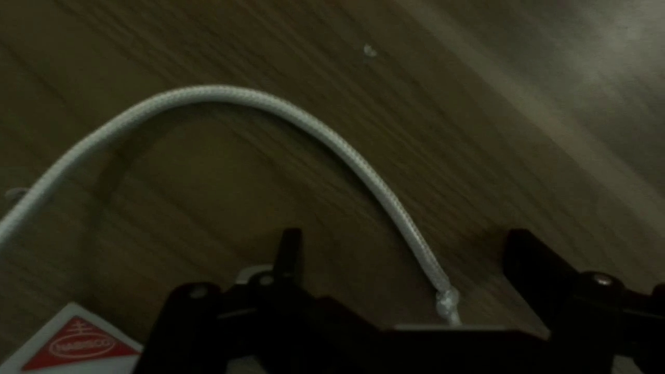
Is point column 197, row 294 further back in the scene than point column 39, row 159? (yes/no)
no

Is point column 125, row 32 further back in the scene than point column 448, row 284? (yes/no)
no

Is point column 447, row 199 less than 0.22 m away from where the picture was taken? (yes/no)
yes

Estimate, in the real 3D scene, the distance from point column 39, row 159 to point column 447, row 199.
About 0.166 m, straight-line.

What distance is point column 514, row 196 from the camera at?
Close to 0.160 m.

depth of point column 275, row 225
Maybe 0.161 m.

